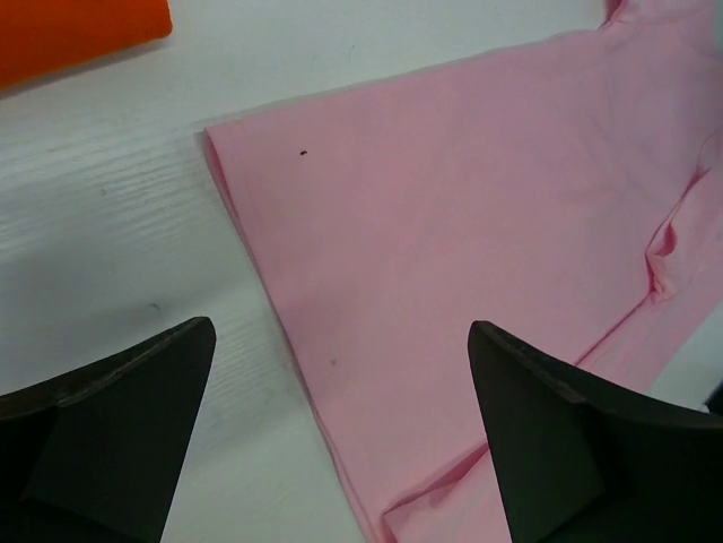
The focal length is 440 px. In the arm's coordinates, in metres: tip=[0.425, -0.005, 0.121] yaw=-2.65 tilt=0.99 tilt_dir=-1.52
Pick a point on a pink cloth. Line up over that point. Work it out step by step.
Pink cloth: pixel (531, 189)
Going straight down, the gripper lands at: (250, 307)
Offset right in the picture ≈ 0.218 m
Offset up in the picture ≈ 0.081 m
Picture right, in the arm's axes = (cos(yaw), sin(yaw)) = (cos(-2.65), sin(-2.65)) = (-0.882, -0.472)
Picture up, in the arm's axes = (-sin(yaw), cos(yaw)) = (0.472, -0.882)
Move = offset right · picture right + offset up · picture up = 0.218 · (-0.882, -0.472) + 0.081 · (0.472, -0.882) = (-0.154, -0.174) m
New position = tip + move = (0.425, -0.005) + (-0.154, -0.174) = (0.271, -0.179) m
Distance to move = √((-0.154)² + (-0.174)²) = 0.232 m
Already lined up (within 0.02 m)? 0.232 ≥ 0.02, so no
